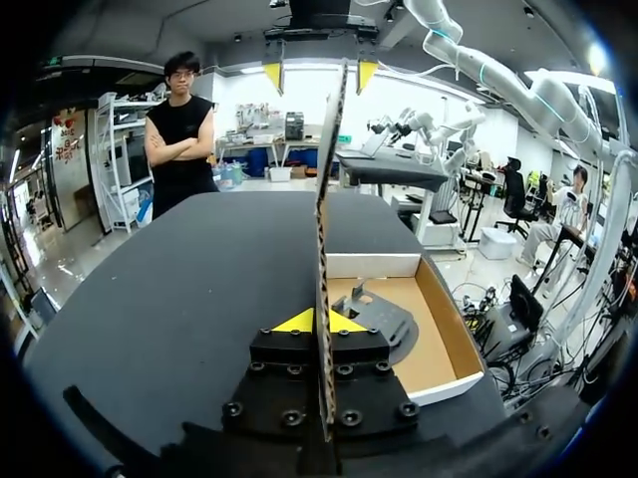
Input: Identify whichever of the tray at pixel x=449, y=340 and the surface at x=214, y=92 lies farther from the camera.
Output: Farther: the surface at x=214, y=92
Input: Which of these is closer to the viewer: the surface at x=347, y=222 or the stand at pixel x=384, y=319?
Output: The closer one is the stand at pixel x=384, y=319.
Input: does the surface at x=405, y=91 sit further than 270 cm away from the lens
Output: yes
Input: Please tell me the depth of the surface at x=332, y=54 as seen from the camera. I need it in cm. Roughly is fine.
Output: Estimated at 319 cm.
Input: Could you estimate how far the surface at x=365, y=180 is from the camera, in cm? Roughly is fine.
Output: Maybe 126 cm.
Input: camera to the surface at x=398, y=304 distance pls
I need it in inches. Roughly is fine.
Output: I'd say 10 in.
